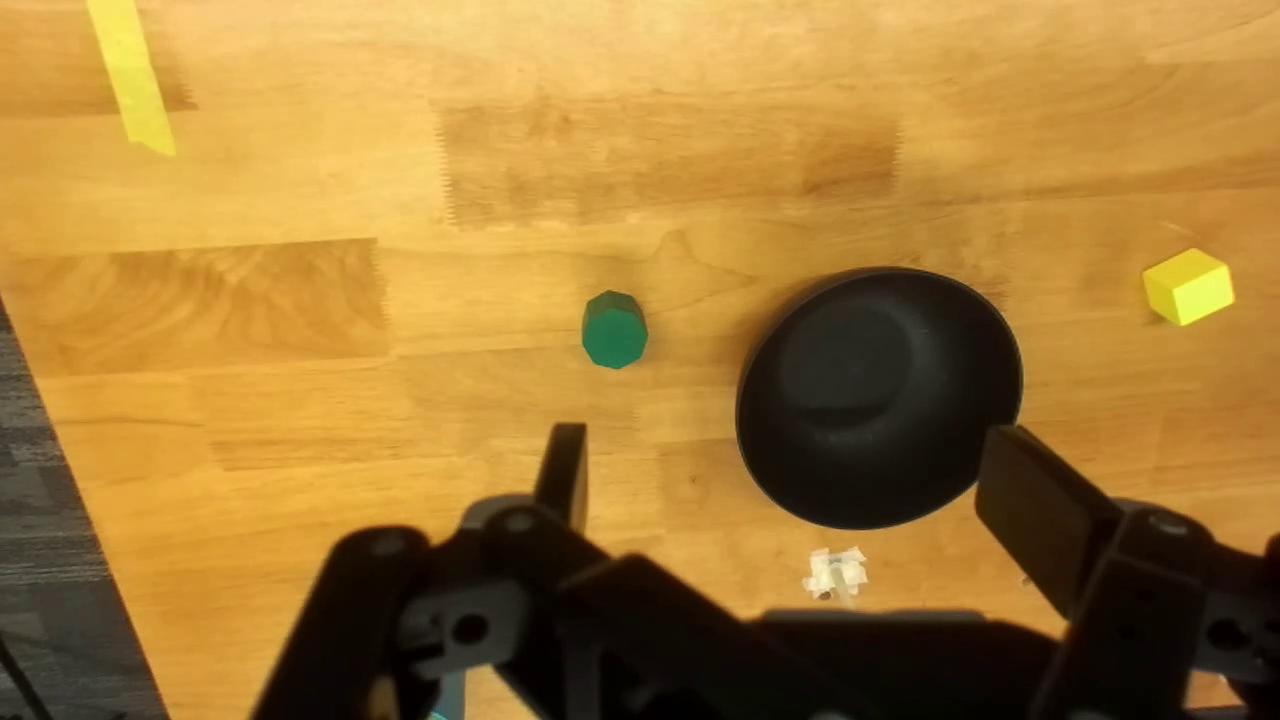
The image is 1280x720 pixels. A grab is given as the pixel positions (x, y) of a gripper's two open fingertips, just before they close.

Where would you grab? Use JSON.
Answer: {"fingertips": [[1117, 305], [1239, 260]]}

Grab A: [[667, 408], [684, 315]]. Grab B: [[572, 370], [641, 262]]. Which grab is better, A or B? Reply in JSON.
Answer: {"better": "B", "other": "misses"}

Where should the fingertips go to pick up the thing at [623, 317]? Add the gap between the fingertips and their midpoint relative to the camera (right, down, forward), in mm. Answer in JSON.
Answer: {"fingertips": [[565, 324], [659, 319]], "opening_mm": 59, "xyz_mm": [-19, -27, 460]}

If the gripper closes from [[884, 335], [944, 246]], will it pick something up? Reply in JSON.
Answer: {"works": true}

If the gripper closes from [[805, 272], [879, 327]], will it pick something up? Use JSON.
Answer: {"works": false, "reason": "too_narrow"}

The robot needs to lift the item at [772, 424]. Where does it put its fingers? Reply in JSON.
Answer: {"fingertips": [[737, 472], [811, 419]]}

